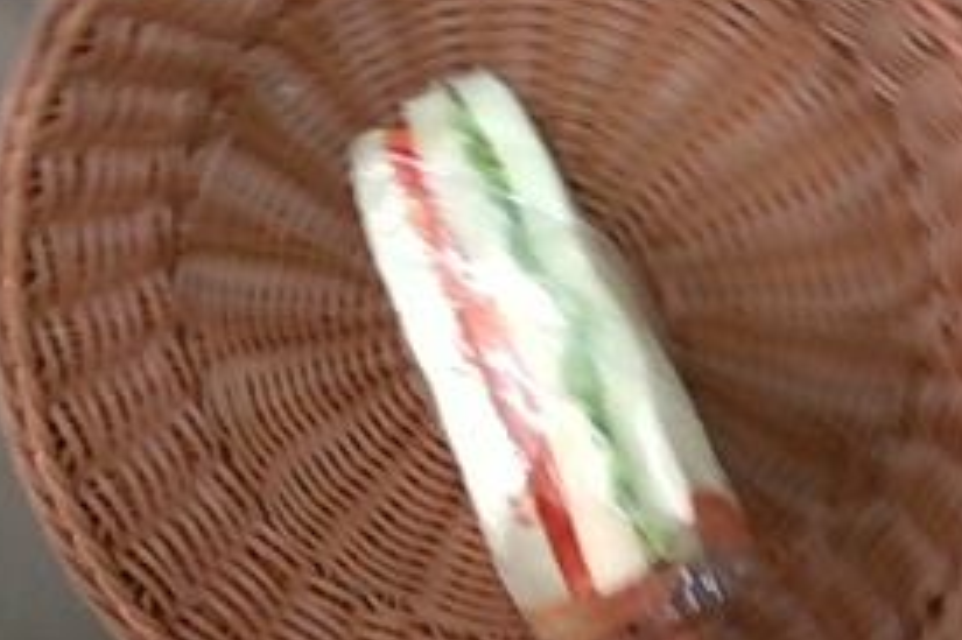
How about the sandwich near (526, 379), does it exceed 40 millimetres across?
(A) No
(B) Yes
(B)
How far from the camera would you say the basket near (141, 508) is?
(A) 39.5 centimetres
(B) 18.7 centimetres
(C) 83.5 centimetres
(A)
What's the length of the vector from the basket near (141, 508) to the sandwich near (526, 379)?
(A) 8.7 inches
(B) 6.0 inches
(B)
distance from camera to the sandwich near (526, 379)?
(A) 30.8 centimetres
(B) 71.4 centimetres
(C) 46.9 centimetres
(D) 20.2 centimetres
(A)
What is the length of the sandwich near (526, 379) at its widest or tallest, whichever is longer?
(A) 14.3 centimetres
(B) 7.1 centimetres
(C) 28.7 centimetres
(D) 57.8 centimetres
(A)
